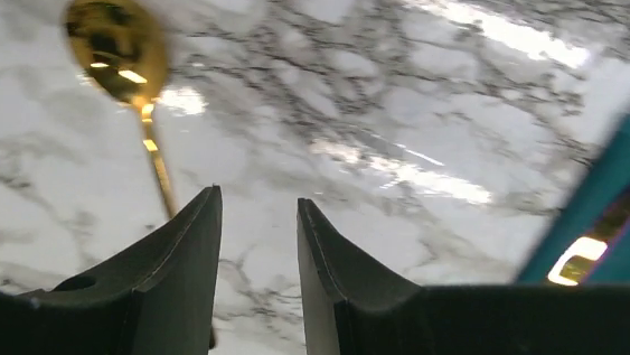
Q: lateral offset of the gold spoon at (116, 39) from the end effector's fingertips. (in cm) 6.0 centimeters to the left.
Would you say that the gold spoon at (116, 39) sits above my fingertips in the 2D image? Yes.
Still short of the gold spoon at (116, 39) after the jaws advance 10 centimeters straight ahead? no
